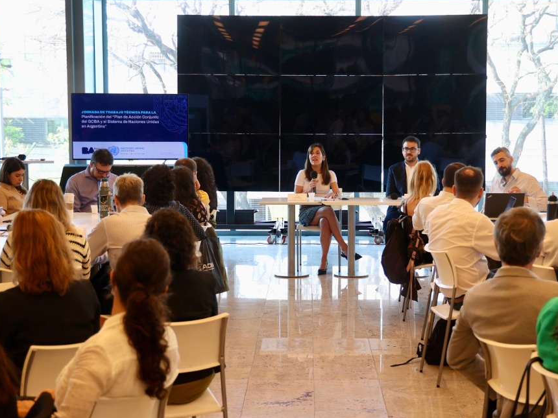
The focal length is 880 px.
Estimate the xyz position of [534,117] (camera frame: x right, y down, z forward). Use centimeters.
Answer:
(361, -129, 1245)

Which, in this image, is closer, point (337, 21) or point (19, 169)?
point (19, 169)

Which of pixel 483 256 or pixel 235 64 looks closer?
pixel 483 256

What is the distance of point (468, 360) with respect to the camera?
451 centimetres

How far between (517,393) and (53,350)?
170 cm

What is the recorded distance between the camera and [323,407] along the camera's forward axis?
5.20 meters

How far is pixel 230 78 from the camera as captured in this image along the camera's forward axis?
11909 mm

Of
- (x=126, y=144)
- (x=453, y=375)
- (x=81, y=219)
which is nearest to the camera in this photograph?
(x=453, y=375)

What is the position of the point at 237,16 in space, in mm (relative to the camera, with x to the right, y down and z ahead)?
(-555, -2561, 11888)

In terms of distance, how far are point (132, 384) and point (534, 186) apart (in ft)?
23.8

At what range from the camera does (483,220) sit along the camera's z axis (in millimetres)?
5895

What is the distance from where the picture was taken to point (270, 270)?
994 centimetres

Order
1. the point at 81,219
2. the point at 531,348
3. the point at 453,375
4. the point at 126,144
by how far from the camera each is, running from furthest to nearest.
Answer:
the point at 126,144 > the point at 81,219 > the point at 453,375 > the point at 531,348

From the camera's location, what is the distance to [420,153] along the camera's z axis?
467 inches

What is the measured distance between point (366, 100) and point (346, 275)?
3.32 m

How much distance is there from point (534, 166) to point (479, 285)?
8.94m

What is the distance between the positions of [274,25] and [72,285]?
8.81 metres

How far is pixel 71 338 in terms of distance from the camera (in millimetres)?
3495

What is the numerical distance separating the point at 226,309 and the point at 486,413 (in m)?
4.43

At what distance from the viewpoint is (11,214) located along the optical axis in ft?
25.2

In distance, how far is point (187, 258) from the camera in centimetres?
412

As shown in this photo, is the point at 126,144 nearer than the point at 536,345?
No

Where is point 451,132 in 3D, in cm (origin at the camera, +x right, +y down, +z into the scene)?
(231, -102, 1186)
